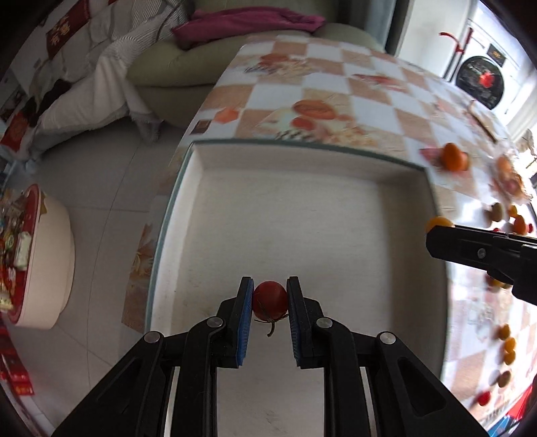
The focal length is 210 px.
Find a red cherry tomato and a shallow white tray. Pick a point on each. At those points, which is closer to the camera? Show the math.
Red cherry tomato: at (270, 300), depth ≈ 10.9 cm
Shallow white tray: at (302, 215), depth ≈ 16.3 cm
Compare the depths: 10.9 < 16.3
Closer: red cherry tomato
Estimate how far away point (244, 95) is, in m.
0.23
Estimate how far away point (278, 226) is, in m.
0.16
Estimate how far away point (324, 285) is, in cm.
14.3
